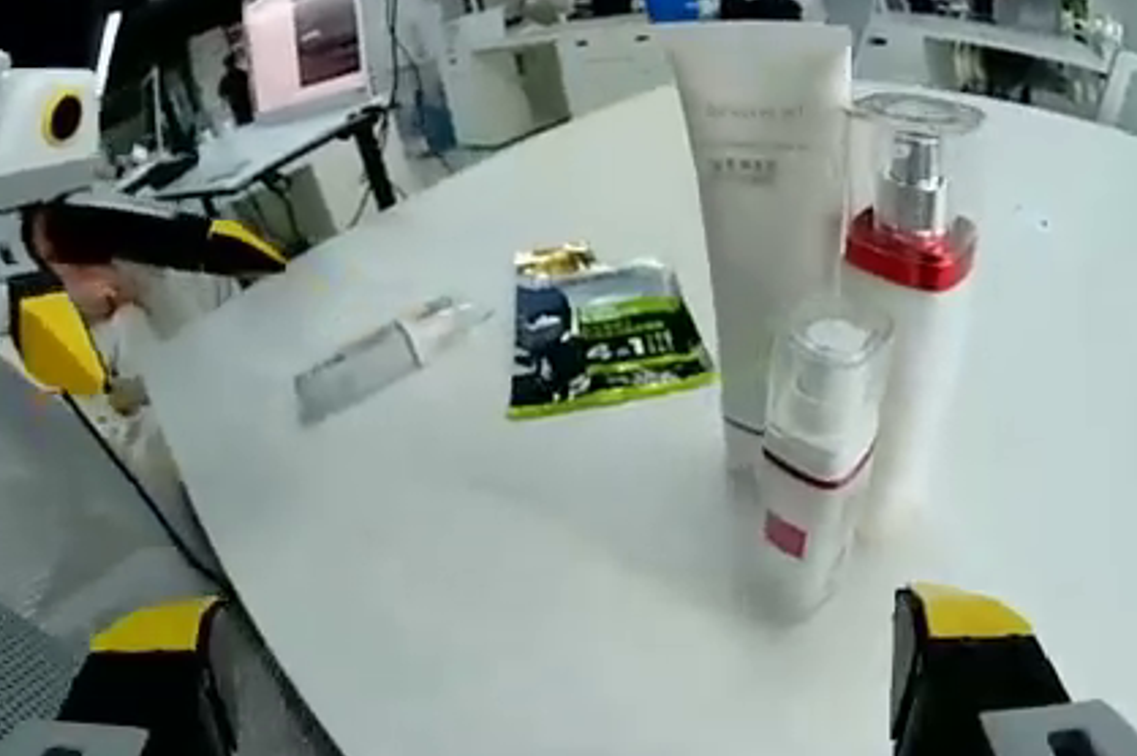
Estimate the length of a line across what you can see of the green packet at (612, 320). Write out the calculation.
Physical span ≈ 11.3 cm
Edge pixels: (516, 337), (685, 309)
Apparent span = sqrt((685 - 516)^2 + (337 - 309)^2) = 171 px
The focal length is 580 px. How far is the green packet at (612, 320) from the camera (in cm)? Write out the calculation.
Depth = focal length * physical span / apparent span = 580 * 11.3 / 171 = 38.3 cm
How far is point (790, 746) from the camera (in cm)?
14.9
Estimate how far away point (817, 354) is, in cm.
13.1
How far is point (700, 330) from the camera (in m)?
0.35
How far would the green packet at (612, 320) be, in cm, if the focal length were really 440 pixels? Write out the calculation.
Depth = focal length * physical span / apparent span = 440 * 11.3 / 171 = 29.1 cm
